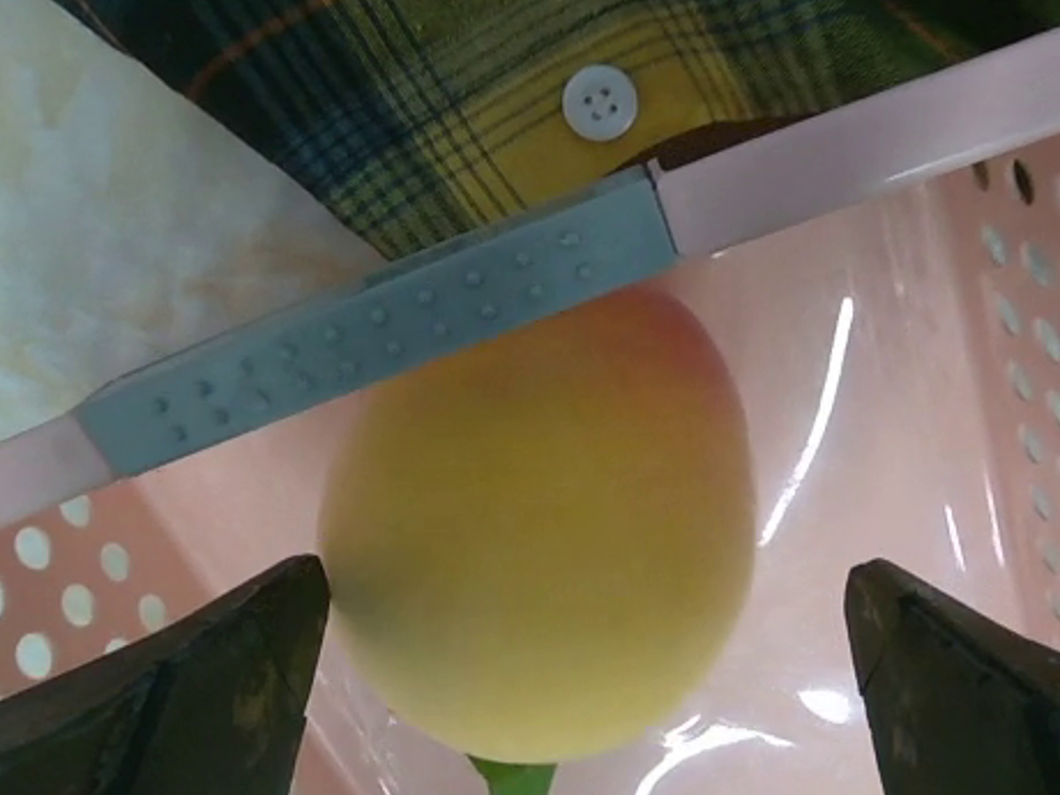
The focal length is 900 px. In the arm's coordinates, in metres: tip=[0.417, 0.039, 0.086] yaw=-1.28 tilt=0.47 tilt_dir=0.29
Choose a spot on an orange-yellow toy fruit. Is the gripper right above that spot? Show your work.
Orange-yellow toy fruit: pixel (538, 515)
Going straight down, the gripper lands at: (589, 584)
Gap right in the picture: about -0.007 m
Gap up in the picture: about 0.018 m
Picture right, in the arm's axes = (cos(yaw), sin(yaw)) = (cos(-1.28), sin(-1.28)) = (0.287, -0.958)
Picture up, in the arm's axes = (-sin(yaw), cos(yaw)) = (0.958, 0.287)
Move = gap right * picture right + gap up * picture up = -0.007 * (0.287, -0.958) + 0.018 * (0.958, 0.287) = (0.015, 0.012) m
Goal = tip + move = (0.417, 0.039) + (0.015, 0.012) = (0.432, 0.051) m
Distance to move = sqrt(0.015^2 + 0.012^2) = 0.019 m
Lined up (within 0.02 m)? 0.019 < 0.02, so yes
